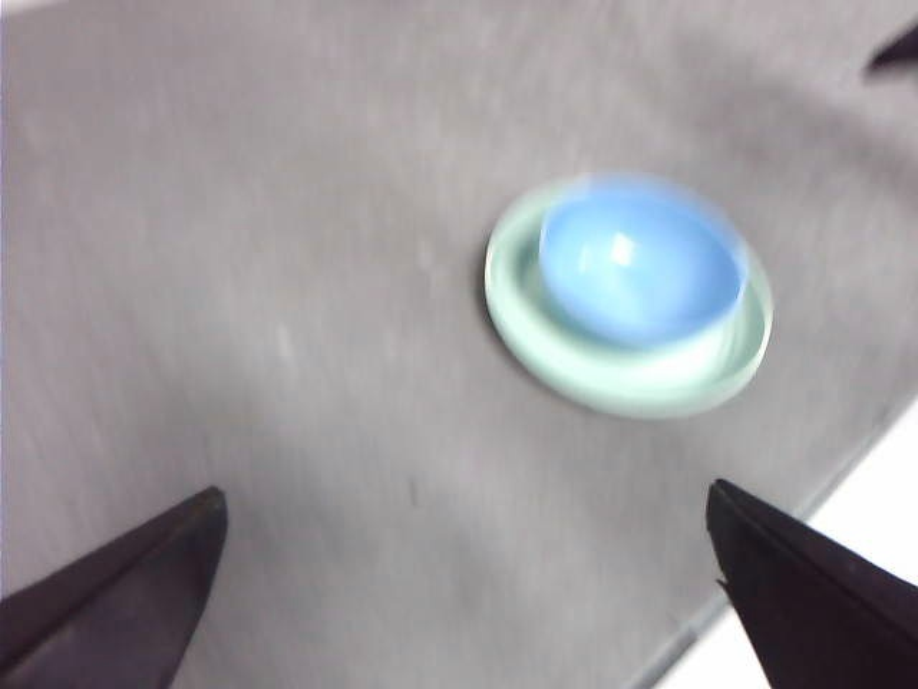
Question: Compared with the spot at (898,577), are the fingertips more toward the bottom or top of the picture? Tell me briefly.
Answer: The fingertips are closer to the top edge than the spot at (898,577).

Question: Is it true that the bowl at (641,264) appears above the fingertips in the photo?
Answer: Yes.

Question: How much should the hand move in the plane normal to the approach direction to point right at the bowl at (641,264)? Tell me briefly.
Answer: It's 12.5 cm right and 4.1 cm down.

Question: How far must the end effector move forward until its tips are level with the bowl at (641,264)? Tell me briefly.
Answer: About 36.3 cm, forward only.

